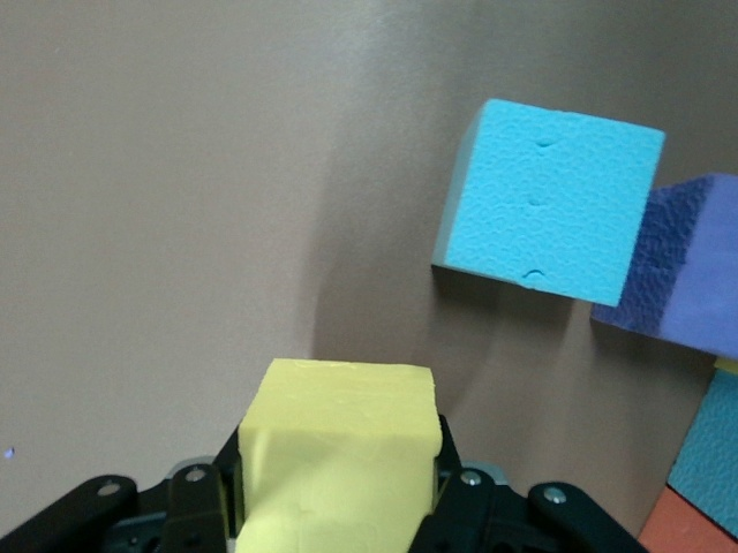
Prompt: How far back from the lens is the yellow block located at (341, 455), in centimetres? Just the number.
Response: 12.6

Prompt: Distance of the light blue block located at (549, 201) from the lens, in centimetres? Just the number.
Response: 14.7

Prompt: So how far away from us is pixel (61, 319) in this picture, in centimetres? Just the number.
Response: 22.2

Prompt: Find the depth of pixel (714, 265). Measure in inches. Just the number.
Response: 5.8

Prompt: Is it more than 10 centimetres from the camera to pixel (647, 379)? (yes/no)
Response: yes

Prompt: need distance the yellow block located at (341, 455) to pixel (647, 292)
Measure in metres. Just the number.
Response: 0.125

